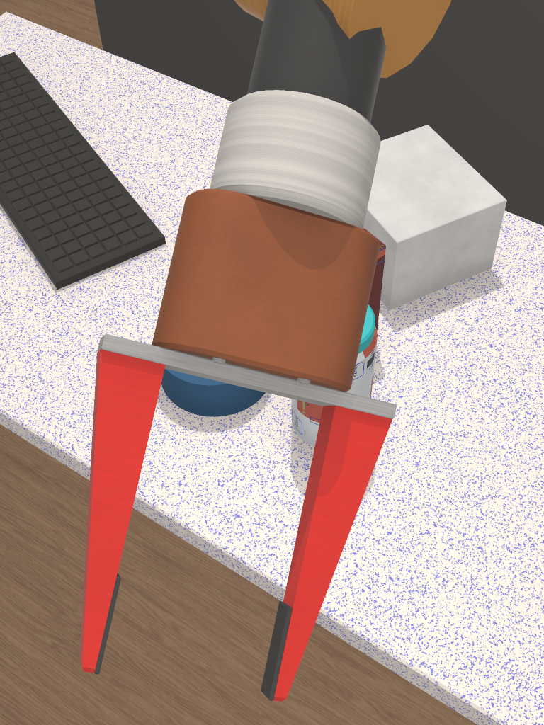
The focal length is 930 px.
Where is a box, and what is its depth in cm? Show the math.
Location: (430, 216)
Endpoints: (398, 135), (456, 282)
Size in pixels = sqrt((456 - 398)^2 + (282 - 135)^2) = 158 px
True size: about 16.8 cm
Distance from the camera = focal length * true size / size in pixels = 930 * 16.8 / 158 = 98.9 cm
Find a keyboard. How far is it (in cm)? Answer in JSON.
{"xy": [62, 186], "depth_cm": 106.9}
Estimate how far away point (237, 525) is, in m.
0.803
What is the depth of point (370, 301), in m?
0.876
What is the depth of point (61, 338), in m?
0.943
